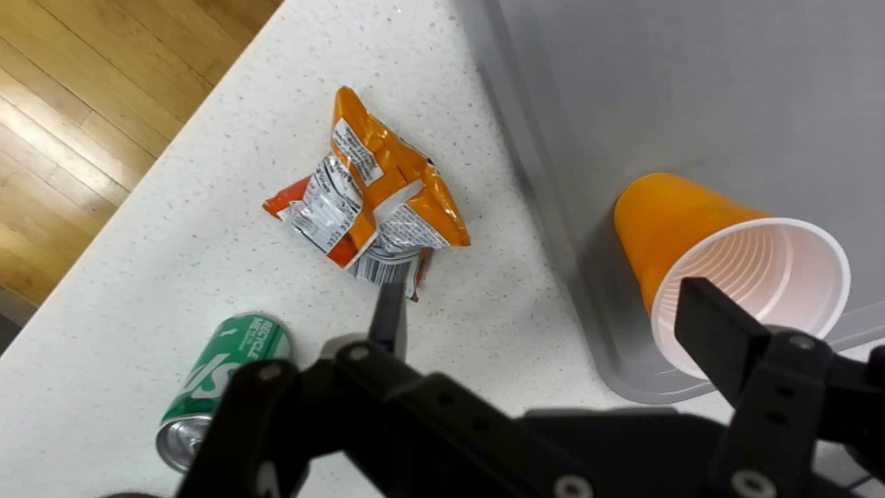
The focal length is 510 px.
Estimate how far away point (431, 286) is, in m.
0.370
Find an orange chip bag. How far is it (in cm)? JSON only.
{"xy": [373, 209], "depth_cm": 29.4}
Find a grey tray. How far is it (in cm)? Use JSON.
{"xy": [714, 90], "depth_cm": 31.3}
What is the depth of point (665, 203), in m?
0.283
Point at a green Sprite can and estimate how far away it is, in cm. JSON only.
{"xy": [250, 339], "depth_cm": 34.9}
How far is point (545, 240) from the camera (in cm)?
35.7
